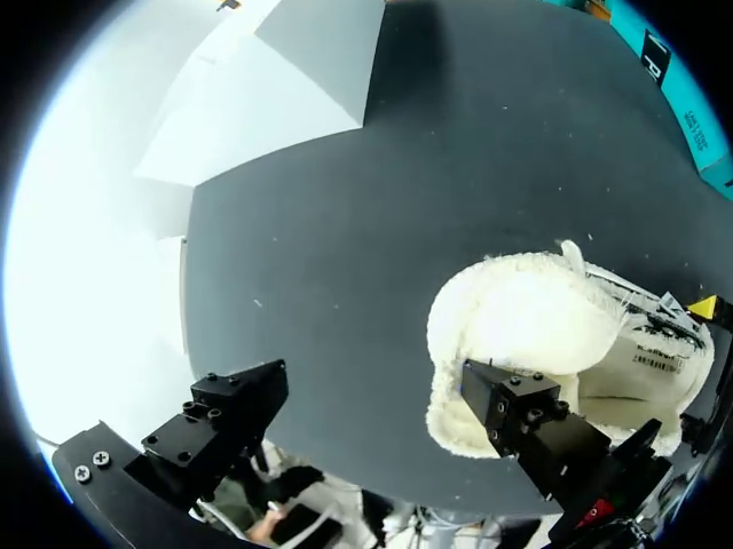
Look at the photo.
distance camera to the surface at 272,353 - 9.8 inches.
which farther the surface at 242,323 or the surface at 305,375 - The surface at 242,323.
shallower of the surface at 349,225 and the surface at 269,246 - The surface at 349,225.
depth at the surface at 430,299 - 6.9 inches.
estimated depth of the surface at 483,340 - 3.7 inches.
